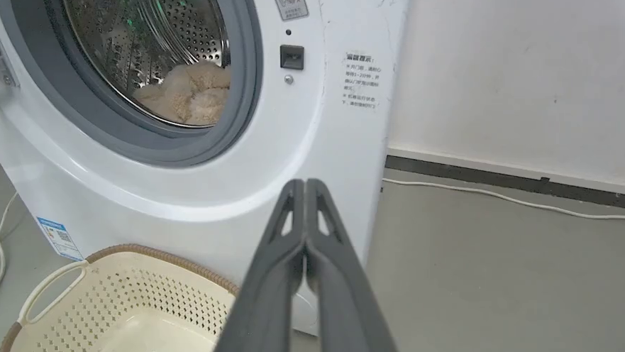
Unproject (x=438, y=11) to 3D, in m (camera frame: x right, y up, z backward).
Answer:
(0.262, 0.347, -0.731)

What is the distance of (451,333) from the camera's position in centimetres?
62.3

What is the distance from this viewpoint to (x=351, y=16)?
27.1cm

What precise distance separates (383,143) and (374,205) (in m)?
0.079

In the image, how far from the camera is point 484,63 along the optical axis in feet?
2.508

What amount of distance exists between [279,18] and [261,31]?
2.3cm

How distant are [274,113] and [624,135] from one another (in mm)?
826

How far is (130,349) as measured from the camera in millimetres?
571

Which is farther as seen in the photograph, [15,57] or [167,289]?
[167,289]

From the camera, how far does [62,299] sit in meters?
0.502

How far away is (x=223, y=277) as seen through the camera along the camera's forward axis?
0.544 m

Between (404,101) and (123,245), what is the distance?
68.4 centimetres

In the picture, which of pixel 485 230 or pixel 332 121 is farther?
pixel 485 230

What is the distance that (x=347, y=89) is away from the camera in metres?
0.307

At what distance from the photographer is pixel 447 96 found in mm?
829

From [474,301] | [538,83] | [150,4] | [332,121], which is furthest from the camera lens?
[538,83]

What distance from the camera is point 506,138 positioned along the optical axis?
2.770 ft

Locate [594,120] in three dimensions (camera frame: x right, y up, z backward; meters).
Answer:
(0.612, 0.121, -0.766)

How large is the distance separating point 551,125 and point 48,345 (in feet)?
3.424

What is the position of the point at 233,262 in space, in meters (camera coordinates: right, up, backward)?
(-0.118, -0.129, -0.513)

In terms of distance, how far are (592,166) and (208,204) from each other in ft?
2.855

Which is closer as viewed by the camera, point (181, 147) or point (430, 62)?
point (181, 147)

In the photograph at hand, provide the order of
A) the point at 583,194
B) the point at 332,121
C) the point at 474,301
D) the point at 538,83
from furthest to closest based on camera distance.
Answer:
the point at 583,194 > the point at 538,83 > the point at 474,301 > the point at 332,121
